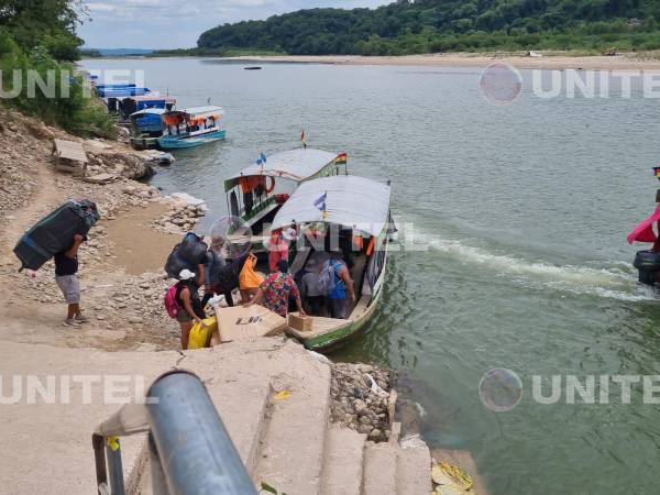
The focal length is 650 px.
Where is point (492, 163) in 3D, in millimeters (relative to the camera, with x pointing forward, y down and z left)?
(28420, -3645, -7024)

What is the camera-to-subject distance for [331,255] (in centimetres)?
1199

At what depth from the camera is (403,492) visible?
7085 millimetres

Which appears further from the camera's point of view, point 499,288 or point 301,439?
point 499,288

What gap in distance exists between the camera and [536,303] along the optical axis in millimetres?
14203

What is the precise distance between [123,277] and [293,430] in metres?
7.93

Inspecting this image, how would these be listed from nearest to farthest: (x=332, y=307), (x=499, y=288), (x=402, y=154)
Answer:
1. (x=332, y=307)
2. (x=499, y=288)
3. (x=402, y=154)

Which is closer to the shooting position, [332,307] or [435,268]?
[332,307]

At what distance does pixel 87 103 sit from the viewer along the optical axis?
30.0 metres

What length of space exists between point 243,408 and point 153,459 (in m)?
5.50

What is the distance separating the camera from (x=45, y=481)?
545 centimetres

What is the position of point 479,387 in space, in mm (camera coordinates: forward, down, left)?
(10974, 2347, -2492)

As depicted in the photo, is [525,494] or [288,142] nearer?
[525,494]

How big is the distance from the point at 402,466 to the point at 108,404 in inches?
133

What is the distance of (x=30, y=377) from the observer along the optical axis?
7857 millimetres

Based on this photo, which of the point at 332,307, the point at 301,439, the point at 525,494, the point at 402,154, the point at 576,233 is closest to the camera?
the point at 301,439

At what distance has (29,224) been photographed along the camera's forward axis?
1513cm

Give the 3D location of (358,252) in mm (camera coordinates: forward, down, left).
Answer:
(13731, 104, -587)

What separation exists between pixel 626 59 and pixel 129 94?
4779 centimetres

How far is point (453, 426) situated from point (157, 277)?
23.2ft

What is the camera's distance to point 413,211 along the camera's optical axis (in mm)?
21440

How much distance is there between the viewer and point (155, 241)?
16.8 meters

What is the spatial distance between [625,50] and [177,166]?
57.3 m
